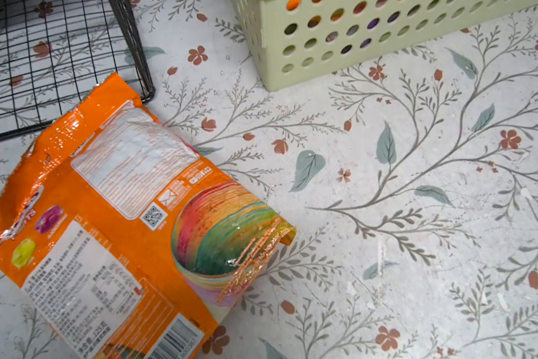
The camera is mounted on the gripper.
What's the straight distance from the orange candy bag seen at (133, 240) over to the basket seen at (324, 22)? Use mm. Looks like 165 millimeters.
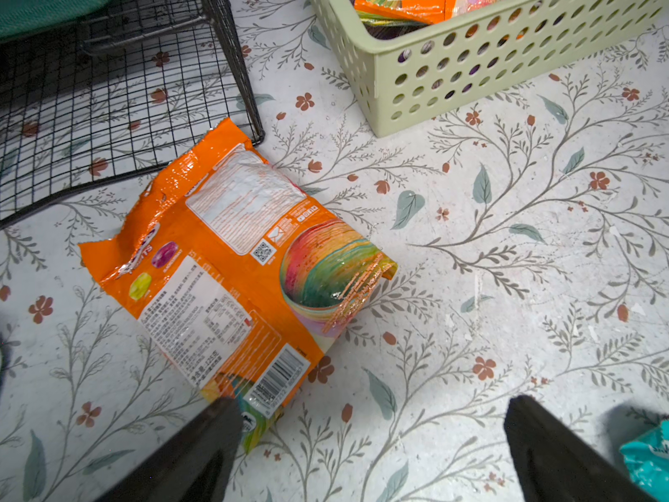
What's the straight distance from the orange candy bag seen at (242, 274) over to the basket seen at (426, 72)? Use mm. Looks like 165 millimeters.
